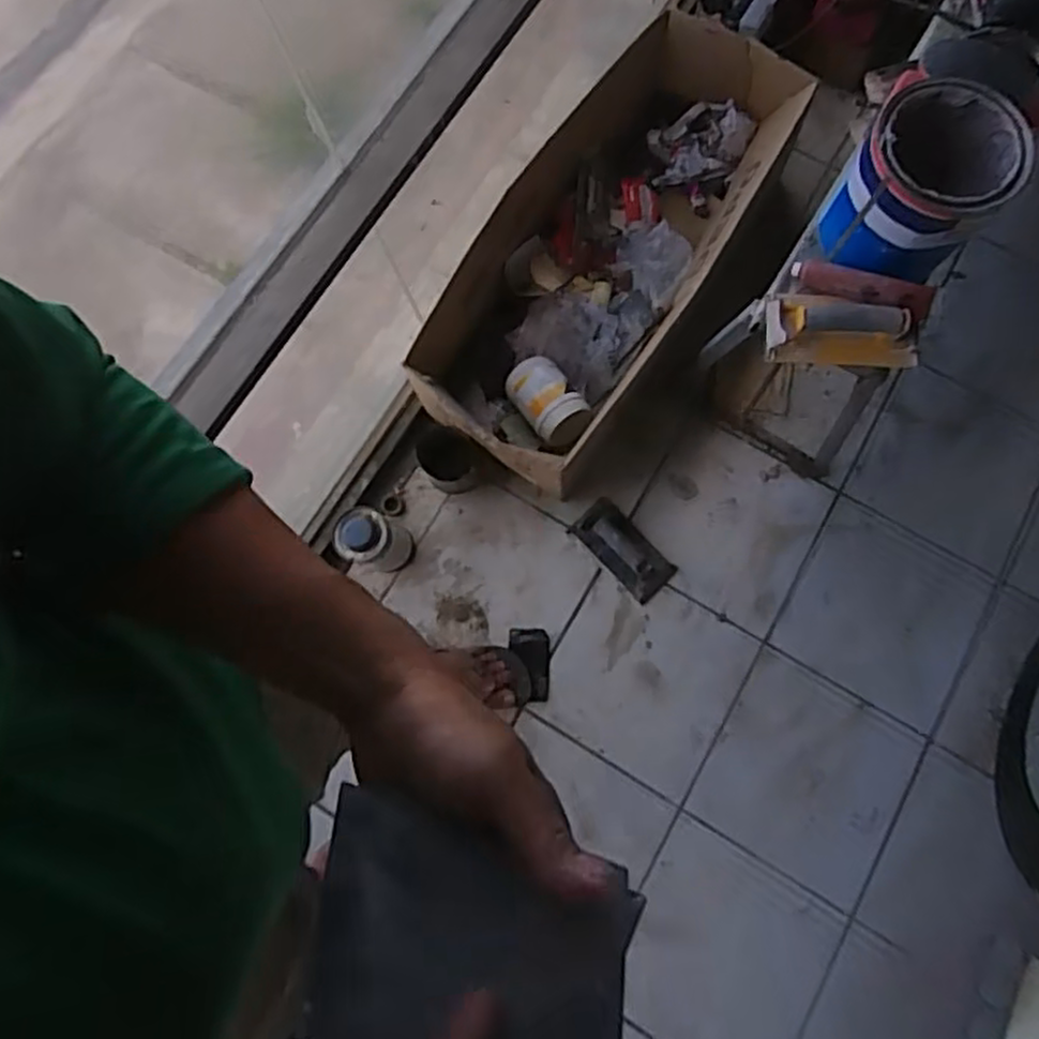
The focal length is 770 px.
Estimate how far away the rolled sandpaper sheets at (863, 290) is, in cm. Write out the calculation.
Opposite edges: (791, 271), (931, 306)
Real size ≈ 18.4 cm
Apparent size = √((931 − 791)² + (306 − 271)²) = 144 px
Depth = focal length × real size / apparent size = 770 × 18.4 / 144 = 98.4 cm
